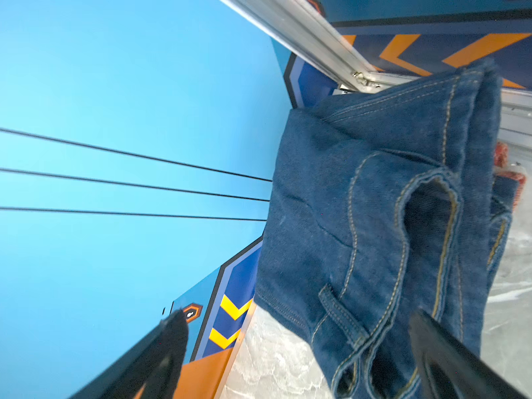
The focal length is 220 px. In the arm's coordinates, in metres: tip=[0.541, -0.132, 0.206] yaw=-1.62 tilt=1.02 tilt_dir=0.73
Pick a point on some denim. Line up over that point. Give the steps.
Denim: pixel (390, 215)
Spot straight below the gripper: (384, 291)
Offset right in the picture ≈ 0.019 m
Offset up in the picture ≈ 0.044 m
Picture right, in the arm's axes = (cos(yaw), sin(yaw)) = (cos(-1.62), sin(-1.62)) = (-0.049, -0.999)
Picture up, in the arm's axes = (-sin(yaw), cos(yaw)) = (0.999, -0.049)
Move = offset right × picture right + offset up × picture up = 0.019 × (-0.049, -0.999) + 0.044 × (0.999, -0.049) = (0.043, -0.021) m
New position = tip + move = (0.541, -0.132) + (0.043, -0.021) = (0.584, -0.153) m
Distance to move = √(0.043² + (-0.021)²) = 0.048 m
Lined up before moving (within 0.02 m)? 0.048 ≥ 0.02, so no
